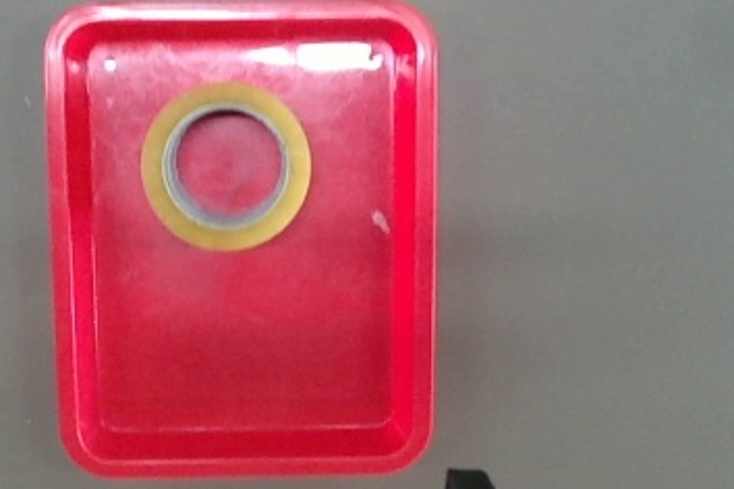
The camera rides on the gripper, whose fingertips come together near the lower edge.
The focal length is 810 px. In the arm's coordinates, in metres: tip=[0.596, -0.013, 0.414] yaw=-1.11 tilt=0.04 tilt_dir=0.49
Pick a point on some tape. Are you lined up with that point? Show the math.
Tape: at (218, 233)
Spot straight below the gripper: (247, 243)
Offset right in the picture ≈ -0.020 m
Offset up in the picture ≈ 0.007 m
Picture right, in the arm's axes = (cos(yaw), sin(yaw)) = (cos(-1.11), sin(-1.11)) = (0.445, -0.896)
Picture up, in the arm's axes = (-sin(yaw), cos(yaw)) = (0.896, 0.445)
Move = offset right × picture right + offset up × picture up = -0.020 × (0.445, -0.896) + 0.007 × (0.896, 0.445) = (-0.003, 0.021) m
Target = tip + move = (0.596, -0.013) + (-0.003, 0.021) = (0.593, 0.008) m
Distance to move = √((-0.003)² + 0.021²) = 0.021 m
Lined up (within 0.02 m)? 0.021 ≥ 0.02, so no
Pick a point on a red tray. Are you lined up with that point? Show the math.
Red tray: at (243, 156)
Spot straight below the gripper: (247, 243)
Offset right in the picture ≈ -0.003 m
Offset up in the picture ≈ 0.056 m
Picture right, in the arm's axes = (cos(yaw), sin(yaw)) = (cos(-1.11), sin(-1.11)) = (0.445, -0.896)
Picture up, in the arm's axes = (-sin(yaw), cos(yaw)) = (0.896, 0.445)
Move = offset right × picture right + offset up × picture up = -0.003 × (0.445, -0.896) + 0.056 × (0.896, 0.445) = (0.049, 0.028) m
Target = tip + move = (0.596, -0.013) + (0.049, 0.028) = (0.645, 0.015) m
Distance to move = √(0.049² + 0.028²) = 0.056 m
Lined up (within 0.02 m)? 0.056 ≥ 0.02, so no
